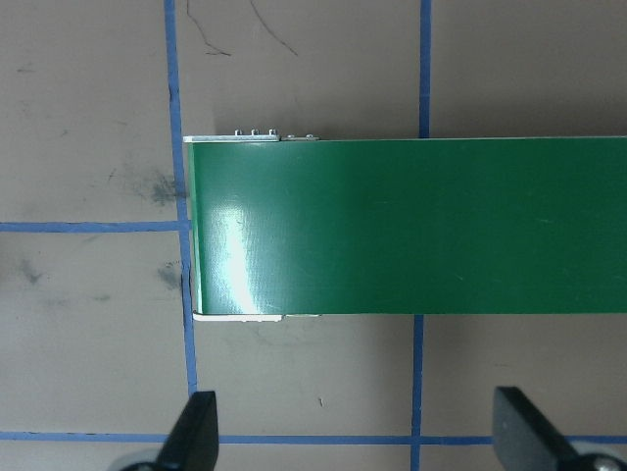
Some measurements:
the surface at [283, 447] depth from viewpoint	0.50 m
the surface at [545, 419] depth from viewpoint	0.12 m
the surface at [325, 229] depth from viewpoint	0.39 m
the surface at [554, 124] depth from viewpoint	0.44 m
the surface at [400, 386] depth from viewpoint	0.48 m
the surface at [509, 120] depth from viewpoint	0.44 m
